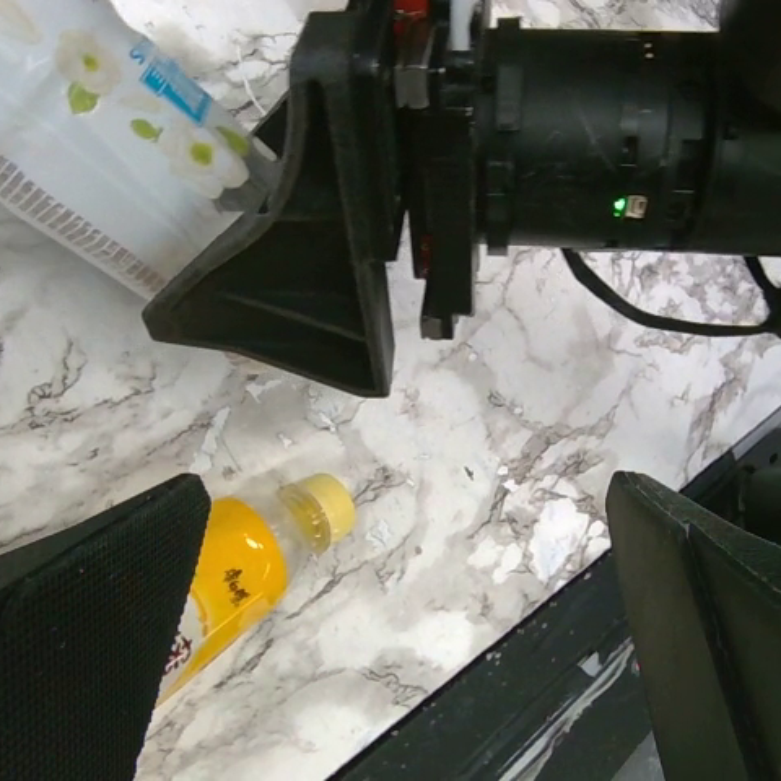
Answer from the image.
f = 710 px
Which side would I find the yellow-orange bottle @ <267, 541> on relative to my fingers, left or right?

Left for the yellow-orange bottle @ <267, 541>.

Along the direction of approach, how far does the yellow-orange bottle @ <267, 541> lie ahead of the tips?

4.6 centimeters along the approach axis.

